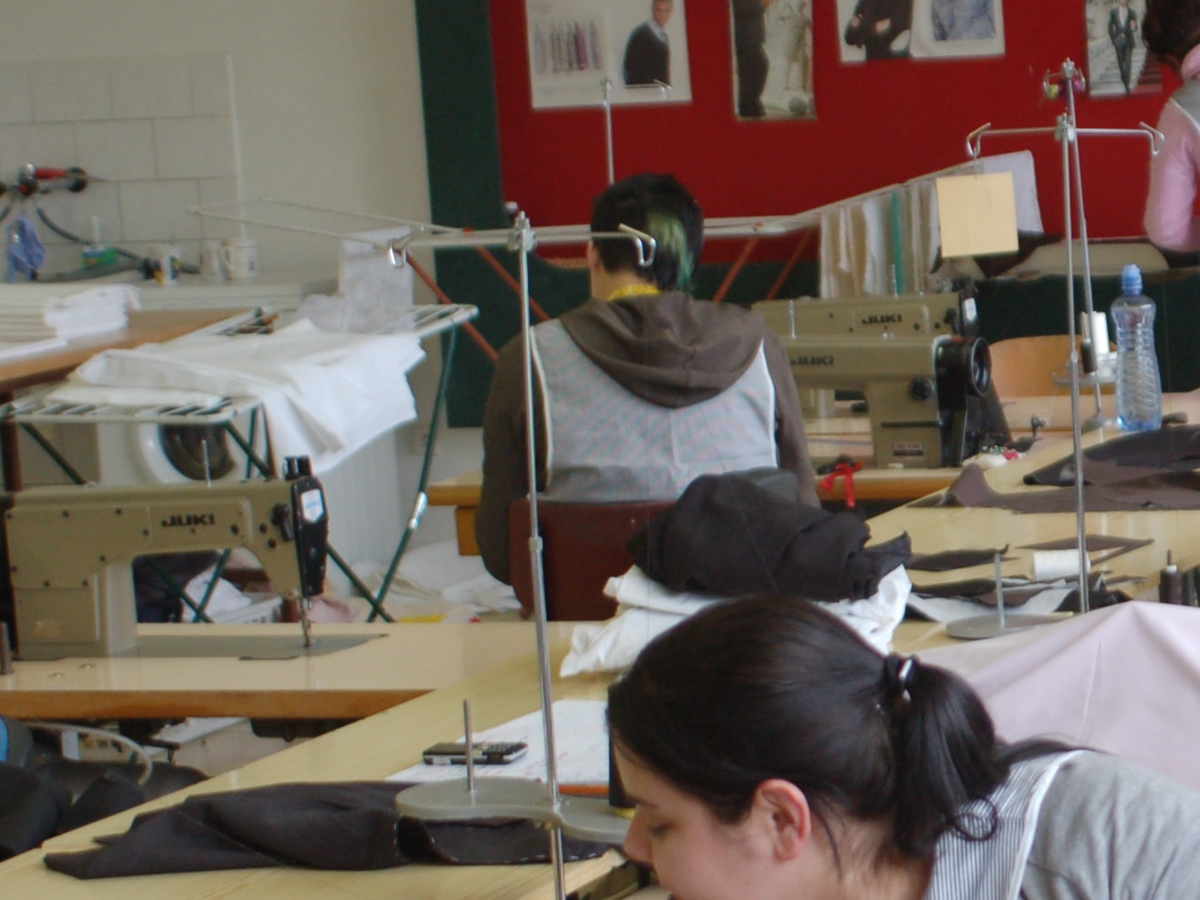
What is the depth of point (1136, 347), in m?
8.23
